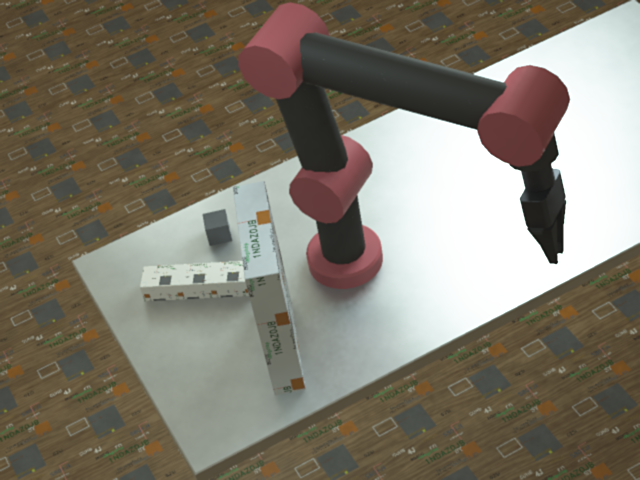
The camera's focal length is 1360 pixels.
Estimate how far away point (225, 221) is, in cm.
236.0
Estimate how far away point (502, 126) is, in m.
1.866
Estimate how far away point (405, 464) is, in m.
3.012
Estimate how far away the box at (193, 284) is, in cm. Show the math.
Physical size ≈ 5.8 cm
Edge pixels: (192, 264), (194, 298)
Apparent size = √((194 - 192)² + (298 - 264)²) = 34 px
Depth = focal length × physical size / apparent size = 1360 × 5.8 / 34 = 232.0 cm
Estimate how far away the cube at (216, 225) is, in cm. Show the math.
Physical size ≈ 5.8 cm
Edge pixels: (213, 211), (220, 243)
Apparent size = √((220 - 213)² + (243 - 211)²) = 33 px
Depth = focal length × physical size / apparent size = 1360 × 5.8 / 33 = 239.0 cm
